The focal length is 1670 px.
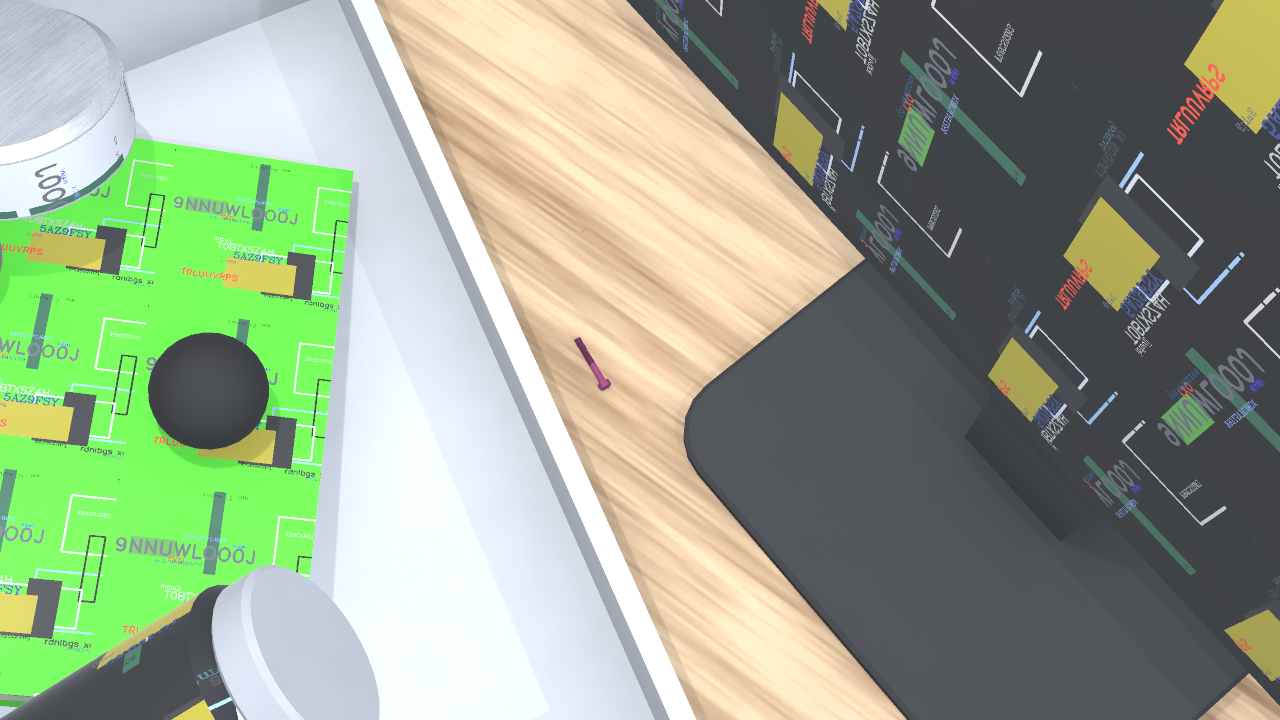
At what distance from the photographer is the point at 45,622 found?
0.578 meters

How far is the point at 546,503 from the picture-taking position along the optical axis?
2.186 ft

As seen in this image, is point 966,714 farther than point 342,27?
No

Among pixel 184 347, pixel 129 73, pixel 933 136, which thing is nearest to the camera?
pixel 933 136

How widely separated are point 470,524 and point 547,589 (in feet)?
0.133

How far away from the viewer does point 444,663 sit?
2.124 feet

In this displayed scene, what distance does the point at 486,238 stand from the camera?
705mm

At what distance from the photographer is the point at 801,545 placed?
2.142 ft

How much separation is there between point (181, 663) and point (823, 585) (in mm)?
259

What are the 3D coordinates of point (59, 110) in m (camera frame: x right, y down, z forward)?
(-0.202, -0.087, 0.580)

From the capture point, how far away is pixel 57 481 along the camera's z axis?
602 mm

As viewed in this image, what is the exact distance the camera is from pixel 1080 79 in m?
0.396

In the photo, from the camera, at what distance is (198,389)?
0.589 metres

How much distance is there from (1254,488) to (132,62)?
1.631 ft

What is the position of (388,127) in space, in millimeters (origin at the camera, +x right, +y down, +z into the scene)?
(-108, -100, 717)

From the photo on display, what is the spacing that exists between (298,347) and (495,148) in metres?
0.129

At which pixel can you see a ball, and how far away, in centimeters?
[208,391], 59.0 centimeters

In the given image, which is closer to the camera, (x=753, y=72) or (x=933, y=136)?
(x=933, y=136)
